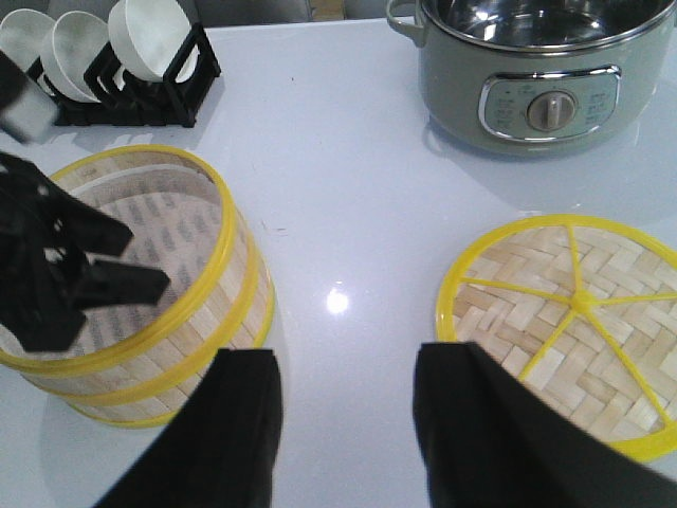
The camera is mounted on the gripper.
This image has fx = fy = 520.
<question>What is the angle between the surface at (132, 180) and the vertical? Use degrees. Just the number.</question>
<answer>52</answer>
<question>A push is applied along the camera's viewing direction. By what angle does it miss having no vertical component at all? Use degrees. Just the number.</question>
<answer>54</answer>
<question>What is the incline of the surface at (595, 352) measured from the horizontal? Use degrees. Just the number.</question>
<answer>9</answer>
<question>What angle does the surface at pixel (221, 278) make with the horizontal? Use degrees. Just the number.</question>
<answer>89</answer>
